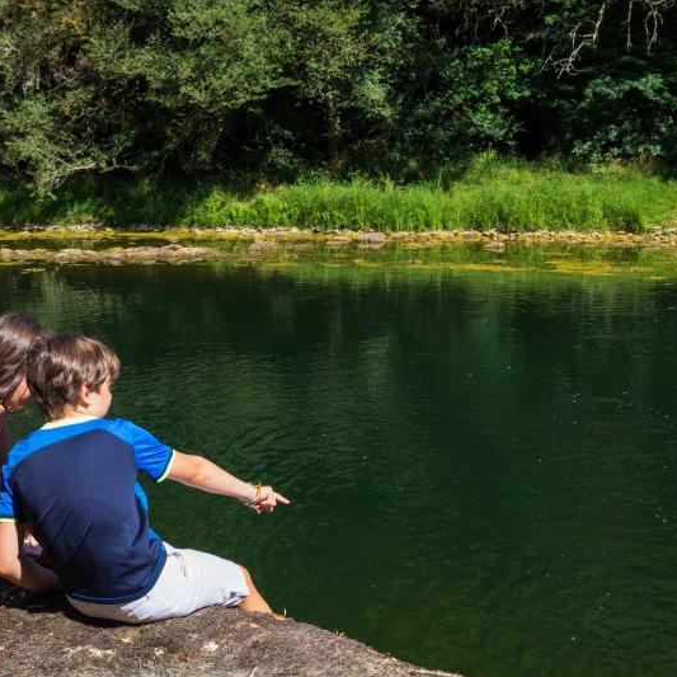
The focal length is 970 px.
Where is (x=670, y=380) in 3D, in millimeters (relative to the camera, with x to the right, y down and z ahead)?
(2933, 371, 8642)

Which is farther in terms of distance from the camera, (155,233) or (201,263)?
(155,233)

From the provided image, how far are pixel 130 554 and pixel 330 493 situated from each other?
2.98 m

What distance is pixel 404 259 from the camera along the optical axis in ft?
55.0

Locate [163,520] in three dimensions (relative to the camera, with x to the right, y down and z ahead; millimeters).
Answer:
(-1026, 1063, 5646)

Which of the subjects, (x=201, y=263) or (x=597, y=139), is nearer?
(x=201, y=263)

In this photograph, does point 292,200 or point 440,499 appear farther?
point 292,200

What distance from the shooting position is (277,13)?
71.2 feet

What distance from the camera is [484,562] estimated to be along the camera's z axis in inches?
201

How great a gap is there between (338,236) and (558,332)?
10.2 meters

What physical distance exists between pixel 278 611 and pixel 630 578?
5.88 feet

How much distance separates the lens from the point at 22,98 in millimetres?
23273

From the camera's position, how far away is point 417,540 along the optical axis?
5.37 m

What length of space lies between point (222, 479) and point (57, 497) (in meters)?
0.56

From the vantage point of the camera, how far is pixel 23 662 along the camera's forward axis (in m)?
3.22

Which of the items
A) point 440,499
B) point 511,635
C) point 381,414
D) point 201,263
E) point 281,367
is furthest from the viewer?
point 201,263

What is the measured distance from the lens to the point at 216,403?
802 cm

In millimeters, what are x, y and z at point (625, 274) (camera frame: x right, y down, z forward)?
(4244, -939, 14436)

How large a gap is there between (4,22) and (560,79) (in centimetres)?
1343

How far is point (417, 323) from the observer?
36.9 feet

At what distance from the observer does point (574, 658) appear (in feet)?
13.8

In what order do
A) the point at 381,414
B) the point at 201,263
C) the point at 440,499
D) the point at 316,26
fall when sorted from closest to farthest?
the point at 440,499
the point at 381,414
the point at 201,263
the point at 316,26

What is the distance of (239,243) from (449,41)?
953cm
